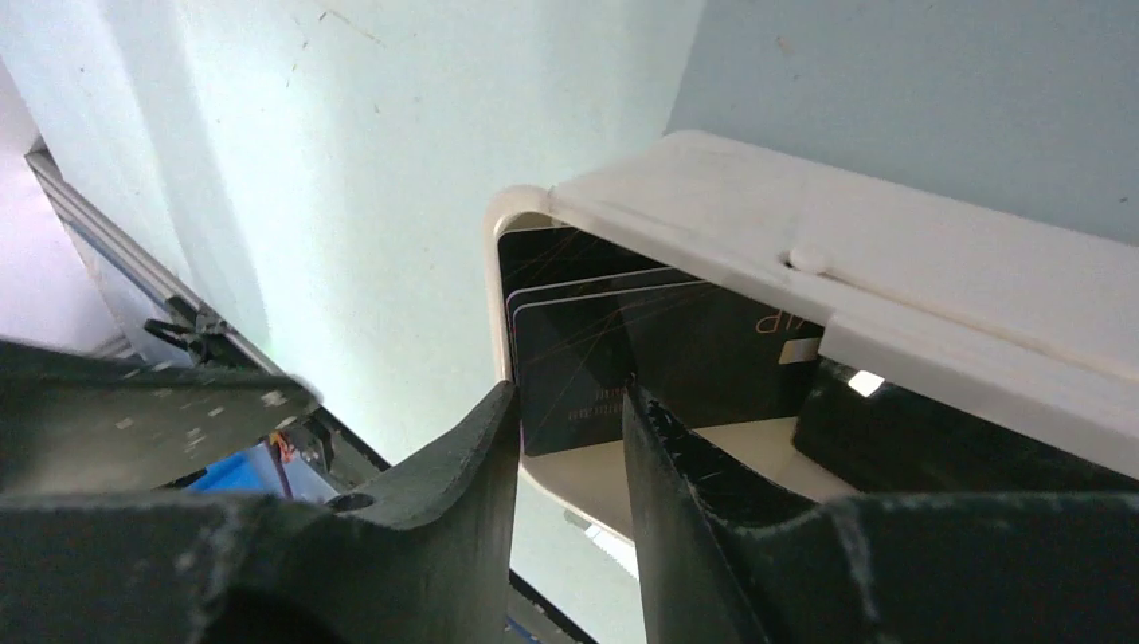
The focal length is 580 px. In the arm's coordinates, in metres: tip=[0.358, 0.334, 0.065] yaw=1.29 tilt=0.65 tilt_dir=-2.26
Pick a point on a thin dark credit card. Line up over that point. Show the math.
Thin dark credit card: pixel (717, 352)
Going straight down, the gripper lands at: (572, 390)
Gap right in the image ≈ 0.028 m
Gap up in the image ≈ 0.008 m
Image right, in the arm's axes = (cos(yaw), sin(yaw)) = (cos(1.29), sin(1.29)) = (0.277, 0.961)
Image up, in the arm's axes = (-sin(yaw), cos(yaw)) = (-0.961, 0.277)
Move = gap right × image right + gap up × image up = 0.028 × (0.277, 0.961) + 0.008 × (-0.961, 0.277) = (0.000, 0.029) m
New position = tip + move = (0.358, 0.334) + (0.000, 0.029) = (0.358, 0.363) m
Distance to move = √(0.000² + 0.029²) = 0.029 m
Lined up before the move (within 0.02 m)? 0.029 ≥ 0.02, so no
